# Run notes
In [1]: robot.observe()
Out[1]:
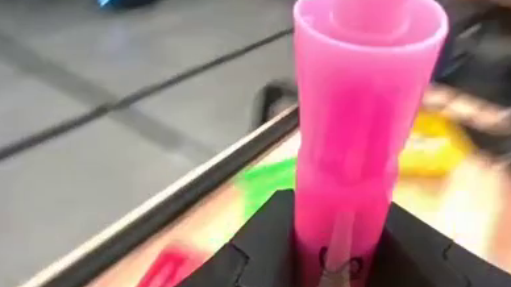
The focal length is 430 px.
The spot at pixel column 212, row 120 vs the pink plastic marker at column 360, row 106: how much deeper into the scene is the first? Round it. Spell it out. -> two hundred twenty-nine centimetres
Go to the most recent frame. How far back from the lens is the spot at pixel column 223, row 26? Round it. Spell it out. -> three hundred fifty-four centimetres
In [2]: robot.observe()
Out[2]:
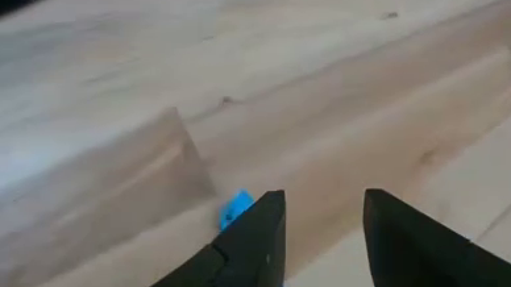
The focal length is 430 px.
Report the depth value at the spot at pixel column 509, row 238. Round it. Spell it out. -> twenty-four centimetres
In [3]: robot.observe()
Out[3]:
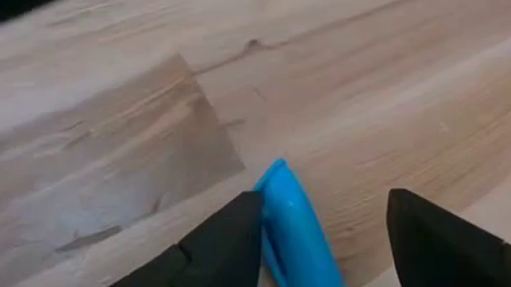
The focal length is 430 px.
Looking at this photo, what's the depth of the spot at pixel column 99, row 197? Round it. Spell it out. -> eleven centimetres
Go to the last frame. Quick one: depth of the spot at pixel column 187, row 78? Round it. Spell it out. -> twelve centimetres
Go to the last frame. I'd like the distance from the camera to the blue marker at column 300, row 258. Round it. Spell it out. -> ten centimetres
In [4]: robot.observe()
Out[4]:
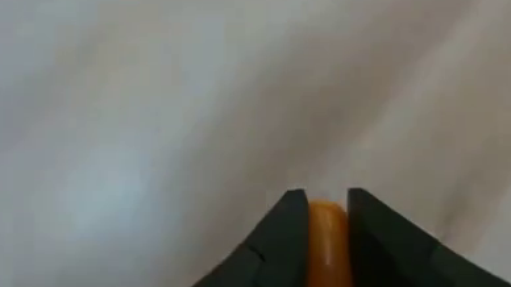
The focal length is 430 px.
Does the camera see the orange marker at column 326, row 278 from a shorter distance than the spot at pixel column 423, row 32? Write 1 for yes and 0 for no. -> 1
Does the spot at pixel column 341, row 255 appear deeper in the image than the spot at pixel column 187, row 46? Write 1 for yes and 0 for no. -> 0
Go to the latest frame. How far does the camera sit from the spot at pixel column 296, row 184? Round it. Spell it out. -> twelve centimetres
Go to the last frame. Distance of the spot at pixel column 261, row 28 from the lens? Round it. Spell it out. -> fourteen centimetres
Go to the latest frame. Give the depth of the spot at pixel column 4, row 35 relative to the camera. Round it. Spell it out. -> thirteen centimetres
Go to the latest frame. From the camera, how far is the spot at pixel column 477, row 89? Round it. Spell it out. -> fourteen centimetres
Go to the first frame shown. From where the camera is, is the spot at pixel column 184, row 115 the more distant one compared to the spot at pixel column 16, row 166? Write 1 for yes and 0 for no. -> 1
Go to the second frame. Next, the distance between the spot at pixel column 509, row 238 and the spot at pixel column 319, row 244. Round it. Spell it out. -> thirteen centimetres
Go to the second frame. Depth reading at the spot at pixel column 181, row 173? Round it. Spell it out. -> seventeen centimetres
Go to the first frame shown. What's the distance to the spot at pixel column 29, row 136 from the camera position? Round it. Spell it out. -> two hundred eight centimetres
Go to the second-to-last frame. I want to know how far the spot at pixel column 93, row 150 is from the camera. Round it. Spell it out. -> eleven centimetres
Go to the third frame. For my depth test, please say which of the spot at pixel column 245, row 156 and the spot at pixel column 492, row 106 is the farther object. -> the spot at pixel column 492, row 106
